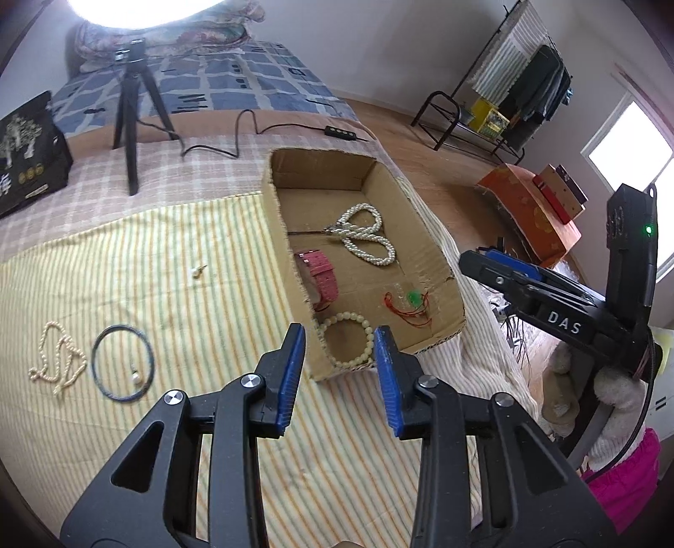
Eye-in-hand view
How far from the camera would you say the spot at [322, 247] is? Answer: 30.3cm
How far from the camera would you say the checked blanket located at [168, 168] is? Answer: 28.7cm
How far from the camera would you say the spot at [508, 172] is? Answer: 125.5cm
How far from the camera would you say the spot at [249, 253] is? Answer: 26.6cm
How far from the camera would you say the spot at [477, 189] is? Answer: 148.5cm
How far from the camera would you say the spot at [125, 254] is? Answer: 20.4cm
